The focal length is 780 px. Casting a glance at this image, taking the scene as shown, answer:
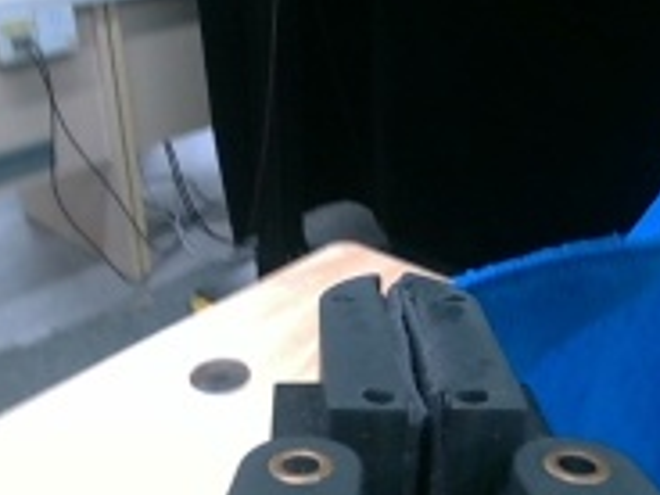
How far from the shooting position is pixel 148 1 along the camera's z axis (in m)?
1.74

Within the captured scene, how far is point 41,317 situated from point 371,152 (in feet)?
2.77

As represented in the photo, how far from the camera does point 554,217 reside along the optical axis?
4.993 feet

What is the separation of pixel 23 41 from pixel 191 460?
1.25 metres

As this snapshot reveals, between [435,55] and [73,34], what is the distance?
0.74m

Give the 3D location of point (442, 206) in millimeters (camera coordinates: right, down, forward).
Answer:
(244, -87, 1702)

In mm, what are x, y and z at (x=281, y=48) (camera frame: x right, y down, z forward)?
(-100, -404, 1616)

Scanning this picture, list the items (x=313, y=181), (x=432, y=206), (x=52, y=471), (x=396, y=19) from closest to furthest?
(x=52, y=471)
(x=396, y=19)
(x=432, y=206)
(x=313, y=181)

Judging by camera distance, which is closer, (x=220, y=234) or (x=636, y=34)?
(x=636, y=34)

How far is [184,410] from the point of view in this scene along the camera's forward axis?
0.58 m

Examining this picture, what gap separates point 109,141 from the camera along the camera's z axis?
1765 millimetres

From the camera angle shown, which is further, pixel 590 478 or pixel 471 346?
pixel 471 346

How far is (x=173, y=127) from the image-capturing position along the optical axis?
1892mm

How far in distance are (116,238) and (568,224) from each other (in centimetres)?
105.8

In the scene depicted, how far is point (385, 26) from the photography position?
64.28 inches

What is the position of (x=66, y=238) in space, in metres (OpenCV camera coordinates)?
(-0.714, -0.023, 2.098)

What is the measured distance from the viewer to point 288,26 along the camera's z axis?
1.61 meters

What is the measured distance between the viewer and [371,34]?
66.18 inches

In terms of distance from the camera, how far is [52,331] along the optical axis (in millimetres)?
1700

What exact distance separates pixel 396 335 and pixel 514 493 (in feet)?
0.10

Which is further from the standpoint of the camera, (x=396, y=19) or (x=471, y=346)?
(x=396, y=19)

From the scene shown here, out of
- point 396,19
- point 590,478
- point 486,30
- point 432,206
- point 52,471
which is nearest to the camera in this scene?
point 590,478

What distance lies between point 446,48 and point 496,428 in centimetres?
154.6
